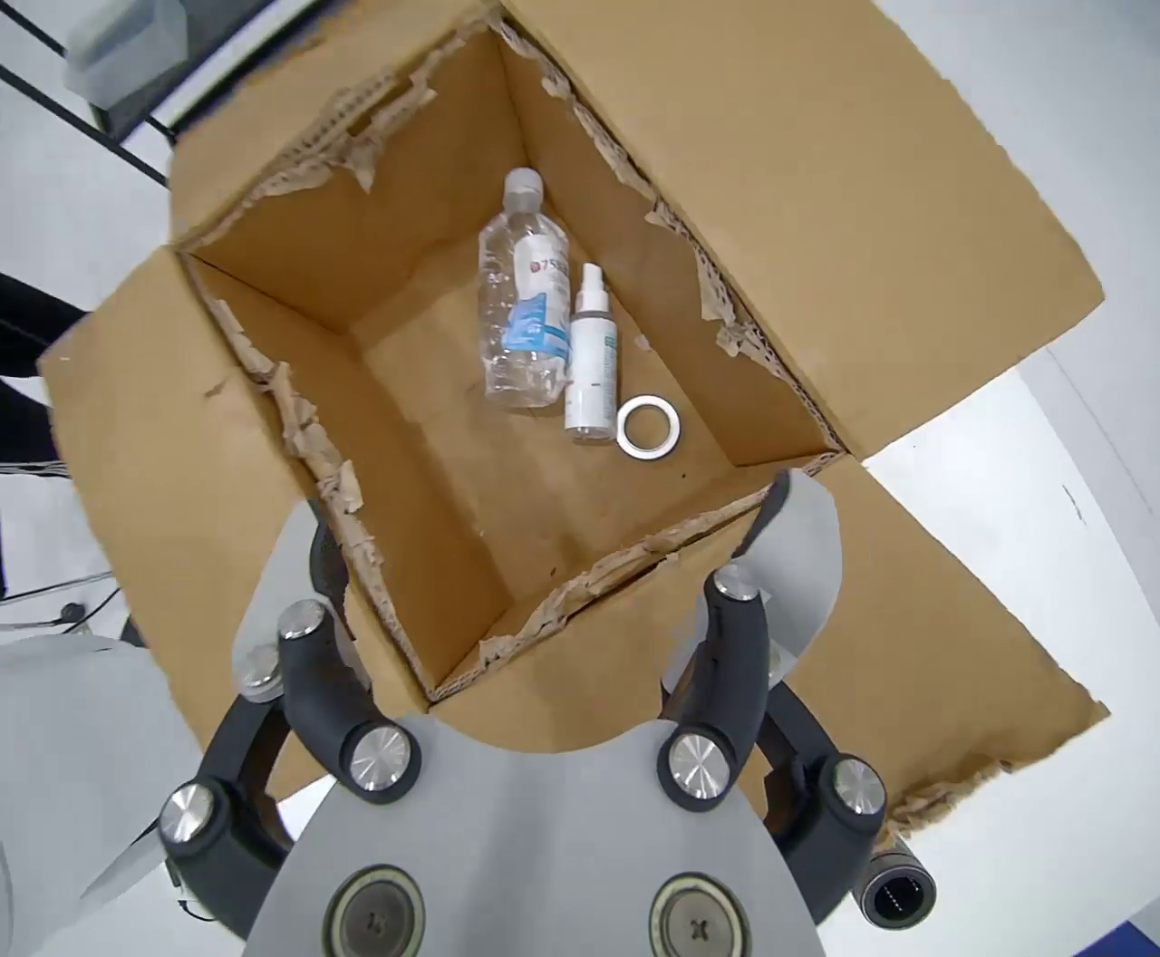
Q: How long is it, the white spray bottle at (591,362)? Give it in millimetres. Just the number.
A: 140
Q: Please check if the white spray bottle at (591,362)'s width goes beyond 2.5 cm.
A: yes
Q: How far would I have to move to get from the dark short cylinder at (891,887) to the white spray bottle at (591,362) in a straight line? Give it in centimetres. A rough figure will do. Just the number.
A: 43
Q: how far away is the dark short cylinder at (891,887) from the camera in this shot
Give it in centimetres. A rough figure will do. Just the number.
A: 26
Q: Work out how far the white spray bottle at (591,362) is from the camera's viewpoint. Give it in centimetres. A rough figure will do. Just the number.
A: 33
